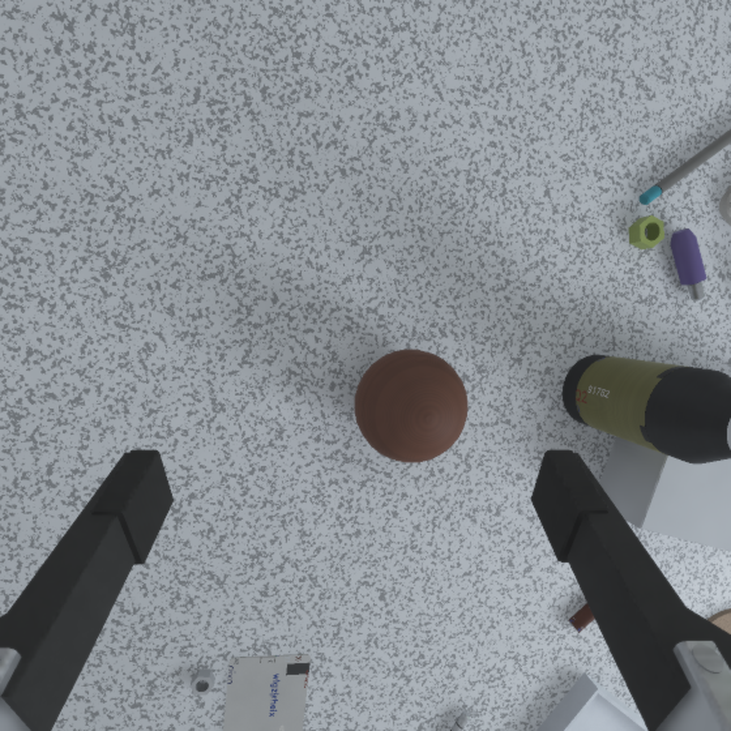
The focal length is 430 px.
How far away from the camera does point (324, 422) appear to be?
281mm

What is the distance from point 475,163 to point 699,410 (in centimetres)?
19.2

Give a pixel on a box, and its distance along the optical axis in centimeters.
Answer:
[670, 494], 28.7 centimeters

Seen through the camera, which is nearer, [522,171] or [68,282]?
[68,282]

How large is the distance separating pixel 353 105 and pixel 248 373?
0.17m

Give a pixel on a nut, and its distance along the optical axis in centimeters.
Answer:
(202, 687), 28.4 centimeters

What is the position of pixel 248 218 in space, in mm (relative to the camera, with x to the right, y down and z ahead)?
(-69, -87, 257)

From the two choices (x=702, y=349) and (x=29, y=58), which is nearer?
(x=29, y=58)

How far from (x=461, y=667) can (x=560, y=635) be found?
84 millimetres

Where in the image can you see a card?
[266, 693]

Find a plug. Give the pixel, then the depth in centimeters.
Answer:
[688, 263], 30.5 centimeters

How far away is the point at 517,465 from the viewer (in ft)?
1.03

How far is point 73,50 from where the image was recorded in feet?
0.76

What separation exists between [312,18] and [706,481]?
0.38m

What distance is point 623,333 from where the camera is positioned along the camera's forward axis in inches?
12.47

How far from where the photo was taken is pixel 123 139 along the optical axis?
239 mm

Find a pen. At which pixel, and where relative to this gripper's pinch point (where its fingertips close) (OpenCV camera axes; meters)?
(685,169), offset (0.227, -0.170, 0.173)

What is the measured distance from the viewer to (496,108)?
0.28 m

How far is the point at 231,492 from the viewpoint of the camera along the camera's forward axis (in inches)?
10.83

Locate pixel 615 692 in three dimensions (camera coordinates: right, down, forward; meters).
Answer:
(0.206, 0.270, 0.357)

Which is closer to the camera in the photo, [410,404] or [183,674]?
[410,404]

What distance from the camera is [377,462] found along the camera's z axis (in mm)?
292

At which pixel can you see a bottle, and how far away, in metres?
[654,405], 0.236 metres
